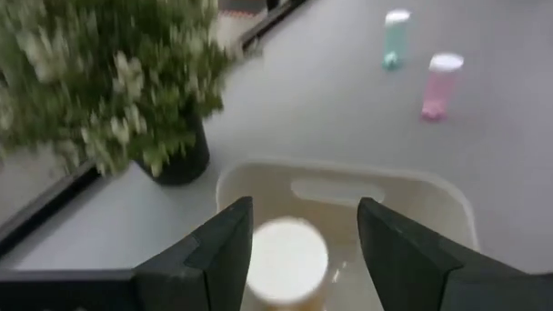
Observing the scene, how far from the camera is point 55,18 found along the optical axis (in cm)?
14.8

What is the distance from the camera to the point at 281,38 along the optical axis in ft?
1.64

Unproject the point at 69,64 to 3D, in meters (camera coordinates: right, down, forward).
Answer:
(-0.106, -0.047, 0.151)

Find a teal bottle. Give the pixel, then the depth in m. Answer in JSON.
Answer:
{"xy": [396, 37], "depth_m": 0.363}

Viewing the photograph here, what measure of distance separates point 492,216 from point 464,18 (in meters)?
0.37

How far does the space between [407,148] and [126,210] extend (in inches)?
11.21

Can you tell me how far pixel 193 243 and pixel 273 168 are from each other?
0.13m

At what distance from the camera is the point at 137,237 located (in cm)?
26.6

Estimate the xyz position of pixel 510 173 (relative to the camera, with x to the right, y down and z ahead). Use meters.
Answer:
(0.204, 0.016, 0.252)

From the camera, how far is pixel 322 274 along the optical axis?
0.498 feet

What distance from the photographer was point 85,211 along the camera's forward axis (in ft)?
0.97

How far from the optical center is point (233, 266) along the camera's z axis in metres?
0.08

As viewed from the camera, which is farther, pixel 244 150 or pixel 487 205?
pixel 244 150

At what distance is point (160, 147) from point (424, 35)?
16.89 inches

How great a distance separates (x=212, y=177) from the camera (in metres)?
0.30

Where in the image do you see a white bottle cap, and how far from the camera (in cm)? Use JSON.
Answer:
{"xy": [286, 259], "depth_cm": 16.0}

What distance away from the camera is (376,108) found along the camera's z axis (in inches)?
13.38

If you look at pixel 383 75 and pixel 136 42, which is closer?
pixel 136 42

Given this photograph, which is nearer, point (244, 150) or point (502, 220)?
point (502, 220)
